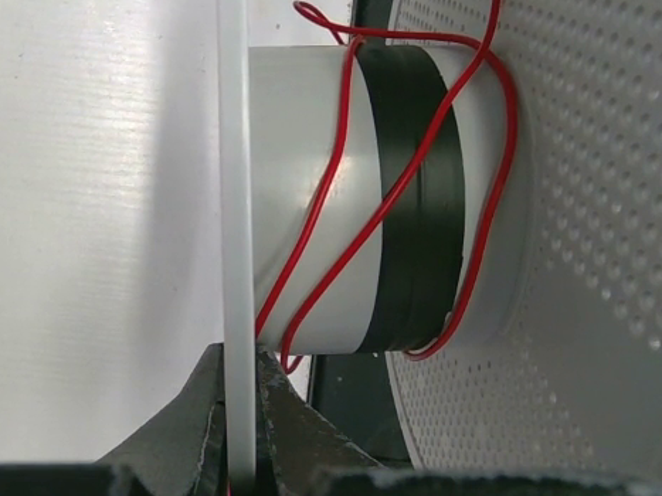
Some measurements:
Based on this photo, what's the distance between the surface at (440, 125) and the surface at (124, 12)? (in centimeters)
approx. 24.3 cm
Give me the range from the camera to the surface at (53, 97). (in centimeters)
approx. 31.3 cm
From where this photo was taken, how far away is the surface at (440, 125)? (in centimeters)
approx. 14.8 cm
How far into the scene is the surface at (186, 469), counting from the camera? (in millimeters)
approx. 71 mm
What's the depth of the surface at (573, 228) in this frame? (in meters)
approx. 0.136 m
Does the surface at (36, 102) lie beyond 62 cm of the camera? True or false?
false
